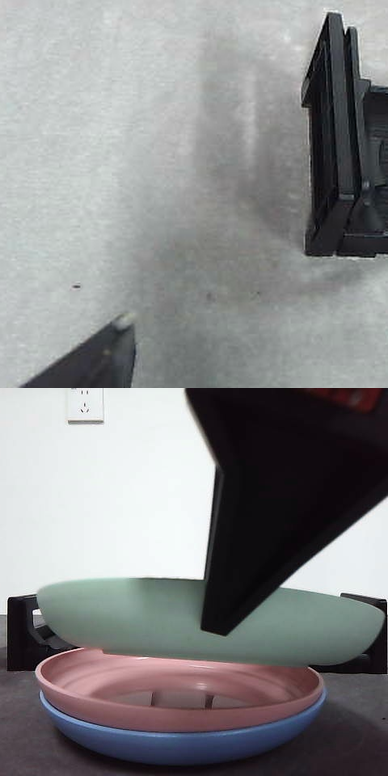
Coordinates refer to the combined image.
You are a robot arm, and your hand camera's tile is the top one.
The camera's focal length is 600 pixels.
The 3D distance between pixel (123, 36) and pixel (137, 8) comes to one inch.
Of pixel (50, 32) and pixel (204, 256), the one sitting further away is pixel (50, 32).
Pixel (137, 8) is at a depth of seventeen inches.
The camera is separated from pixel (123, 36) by sixteen inches.
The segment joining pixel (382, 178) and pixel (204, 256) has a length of five inches.
